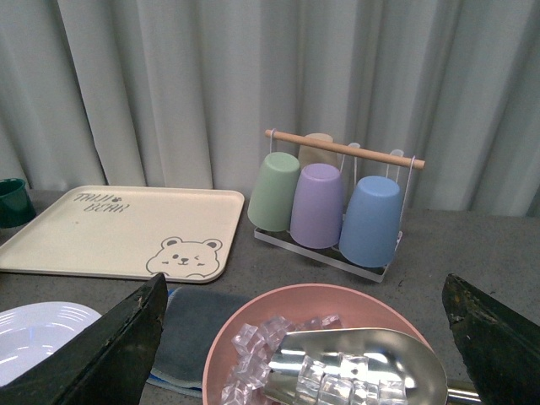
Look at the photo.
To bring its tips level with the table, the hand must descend twenty-nine centimetres.
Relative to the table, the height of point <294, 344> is eight centimetres.
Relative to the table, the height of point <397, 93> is twenty-three centimetres.
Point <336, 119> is eighteen centimetres above the table.
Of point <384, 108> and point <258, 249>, point <258, 249> is lower.
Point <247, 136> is fifteen centimetres above the table.
